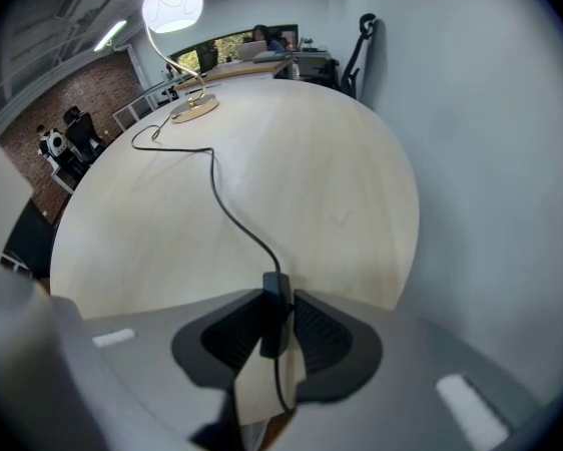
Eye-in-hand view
At what distance from the camera does the small black plastic inline switch at pixel (274,322) appear, in centimeters?
10.0 cm.
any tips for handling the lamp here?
Hold it steady by the base or stem and avoid squeezing the shade or tugging the cord.
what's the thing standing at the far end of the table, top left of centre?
a lamp with a white shade
Is the distance from the camera to the point at (337,240) smaller than the distance from the camera to the point at (222,180)? (yes/no)
Yes.
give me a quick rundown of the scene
A gripper is working over a pale wooden table in an office-like room. There's a lamp toward the back of the table, with a black cord running forward to the fingers. Behind it are desks, a person near a laptop, some office chairs and a brick wall on the left.
Is the gap between the camera and the point at (173,215) smaller than 35 cm? (yes/no)
Yes.
What's the depth to the point at (227,247), in centimeters?
14.3 cm.
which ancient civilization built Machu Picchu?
the Inca
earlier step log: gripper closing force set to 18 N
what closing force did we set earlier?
18 N
